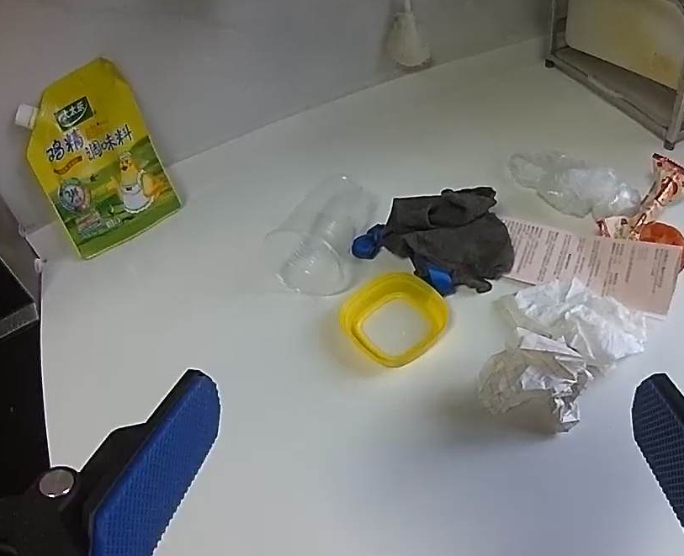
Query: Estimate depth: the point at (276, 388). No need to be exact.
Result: That's 37 centimetres.
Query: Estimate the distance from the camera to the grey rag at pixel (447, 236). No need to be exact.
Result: I'd estimate 38 centimetres.
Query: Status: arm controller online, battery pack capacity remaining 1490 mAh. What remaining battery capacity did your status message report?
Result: 1490 mAh
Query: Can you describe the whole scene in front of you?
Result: I see a white surface with a scatter of items, including a clear plastic cup, a yellow ring-shaped piece, a dark glove-like cloth with blue parts, and some crumpled white paper. A printed pink sheet, a clear plastic bag and a shiny wrapper lie to the right, and a yellow pouch leans against the wall on the left. Part of a rack is visible at the top right.
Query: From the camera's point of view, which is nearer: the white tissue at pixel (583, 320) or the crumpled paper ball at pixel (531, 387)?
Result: It looks like the crumpled paper ball is nearer.
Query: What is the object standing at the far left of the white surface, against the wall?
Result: It is a yellow and green pouch with a white cap and a cartoon chicken on the front.
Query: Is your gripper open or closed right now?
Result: It's open.
